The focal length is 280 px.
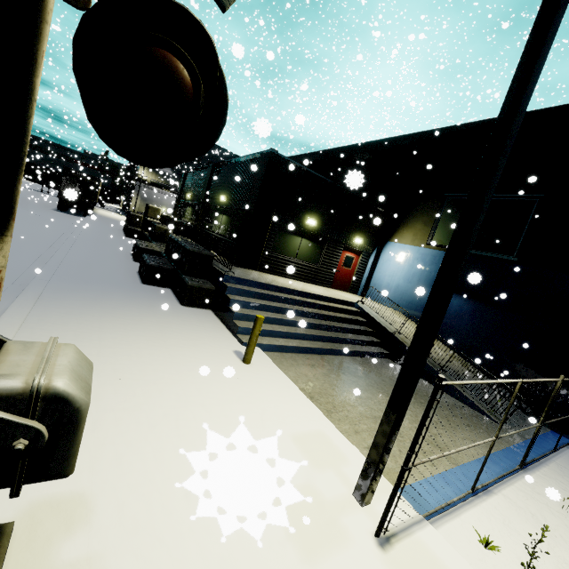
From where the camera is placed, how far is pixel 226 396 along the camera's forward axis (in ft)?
16.6

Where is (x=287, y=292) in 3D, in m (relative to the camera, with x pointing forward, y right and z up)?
(10.95, 0.12, -0.29)

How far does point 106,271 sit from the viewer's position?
416 inches

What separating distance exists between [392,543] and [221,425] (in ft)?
8.40

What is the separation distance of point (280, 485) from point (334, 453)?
48.8 inches

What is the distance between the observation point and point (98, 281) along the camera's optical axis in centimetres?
916

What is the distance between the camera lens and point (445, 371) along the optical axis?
9.64 meters

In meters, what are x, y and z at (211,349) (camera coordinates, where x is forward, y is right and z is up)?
(6.76, -1.74, -1.55)

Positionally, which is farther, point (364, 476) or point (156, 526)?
point (364, 476)

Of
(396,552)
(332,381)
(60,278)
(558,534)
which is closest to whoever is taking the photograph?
(396,552)

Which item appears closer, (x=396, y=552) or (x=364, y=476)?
(x=396, y=552)

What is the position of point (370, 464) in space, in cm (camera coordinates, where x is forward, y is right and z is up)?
(362, 109, -229)

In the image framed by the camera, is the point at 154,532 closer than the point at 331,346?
Yes

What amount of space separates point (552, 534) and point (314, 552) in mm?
4345

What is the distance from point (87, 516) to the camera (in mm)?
2568

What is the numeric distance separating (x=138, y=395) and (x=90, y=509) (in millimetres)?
1856

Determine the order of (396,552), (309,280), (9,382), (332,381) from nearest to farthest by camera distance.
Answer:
(9,382), (396,552), (332,381), (309,280)

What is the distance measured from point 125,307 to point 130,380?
3.71 m

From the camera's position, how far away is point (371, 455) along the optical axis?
3637 millimetres

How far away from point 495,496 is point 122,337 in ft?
25.0

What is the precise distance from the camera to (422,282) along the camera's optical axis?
14.3 m

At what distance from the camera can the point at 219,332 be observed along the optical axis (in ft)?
26.5

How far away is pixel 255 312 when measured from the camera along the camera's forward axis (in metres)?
8.99
